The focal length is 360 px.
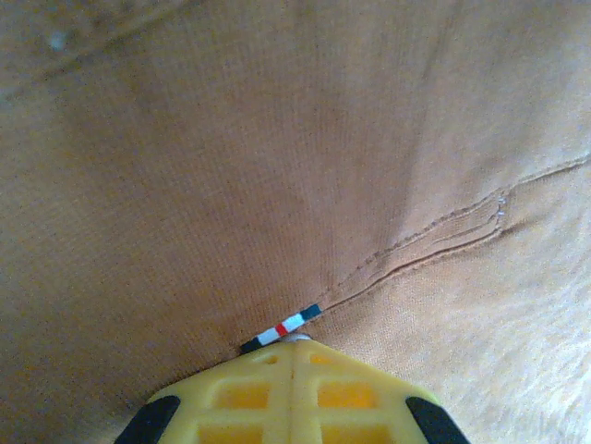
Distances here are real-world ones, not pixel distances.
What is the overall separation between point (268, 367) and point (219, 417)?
1.7 centimetres

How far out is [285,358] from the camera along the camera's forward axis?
7.9 cm

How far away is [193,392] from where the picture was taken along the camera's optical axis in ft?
0.215

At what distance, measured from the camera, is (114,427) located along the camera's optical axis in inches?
3.25

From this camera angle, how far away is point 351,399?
0.236 ft

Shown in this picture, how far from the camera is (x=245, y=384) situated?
7.1 centimetres

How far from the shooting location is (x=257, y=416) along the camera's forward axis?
0.059 meters

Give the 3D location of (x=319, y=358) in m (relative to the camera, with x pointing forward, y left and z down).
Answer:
(0.080, -0.007, 0.029)

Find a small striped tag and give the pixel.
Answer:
[282, 328]

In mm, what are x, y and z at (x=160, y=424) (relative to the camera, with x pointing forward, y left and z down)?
(55, 20, 31)

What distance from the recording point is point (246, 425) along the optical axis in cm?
5.8

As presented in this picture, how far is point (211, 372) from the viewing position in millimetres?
72
